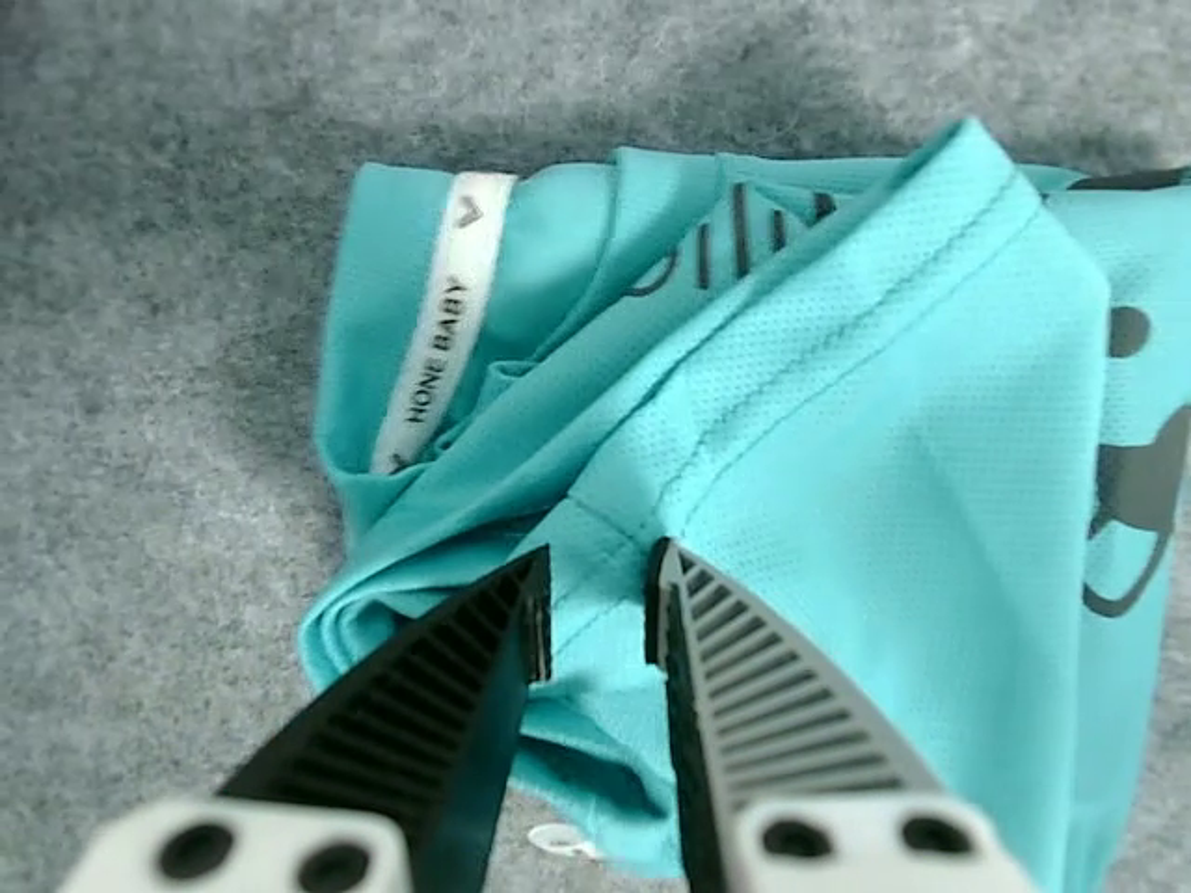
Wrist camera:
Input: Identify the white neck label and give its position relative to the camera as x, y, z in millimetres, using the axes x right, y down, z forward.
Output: [-19, -26, 135]
